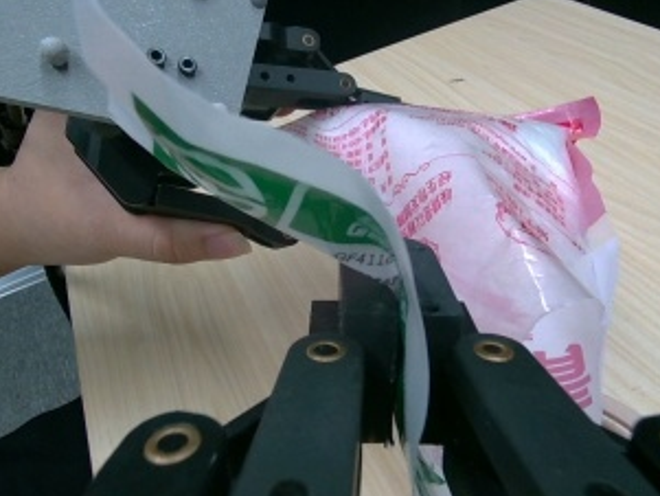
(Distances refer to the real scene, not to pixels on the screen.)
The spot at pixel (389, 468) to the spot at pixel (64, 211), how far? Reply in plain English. About 18.0 centimeters, straight-line.
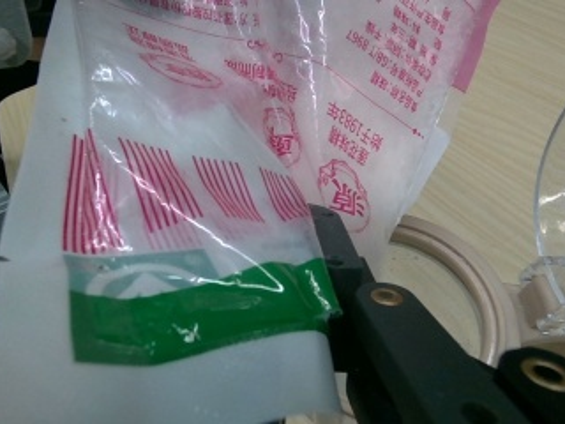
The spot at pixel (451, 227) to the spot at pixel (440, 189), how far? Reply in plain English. About 3.2 centimeters, straight-line.
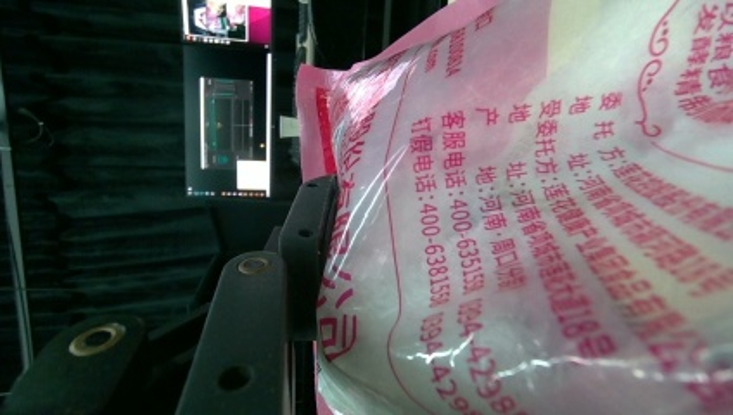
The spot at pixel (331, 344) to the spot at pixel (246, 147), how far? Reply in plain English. About 215.8 centimeters, straight-line.
